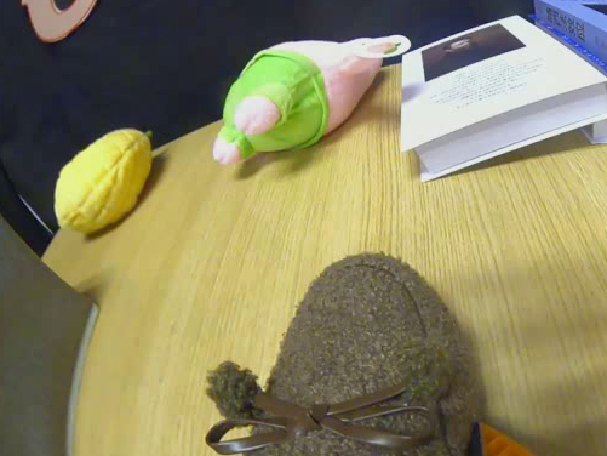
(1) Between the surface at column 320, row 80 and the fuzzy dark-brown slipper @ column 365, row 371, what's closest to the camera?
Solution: fuzzy dark-brown slipper @ column 365, row 371
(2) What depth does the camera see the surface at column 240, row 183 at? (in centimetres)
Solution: 44.1
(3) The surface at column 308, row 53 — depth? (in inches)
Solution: 14.1
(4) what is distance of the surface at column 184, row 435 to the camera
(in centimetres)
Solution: 24.6
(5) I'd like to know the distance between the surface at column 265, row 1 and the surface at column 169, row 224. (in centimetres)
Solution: 44.3
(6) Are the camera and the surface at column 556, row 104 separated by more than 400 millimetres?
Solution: no
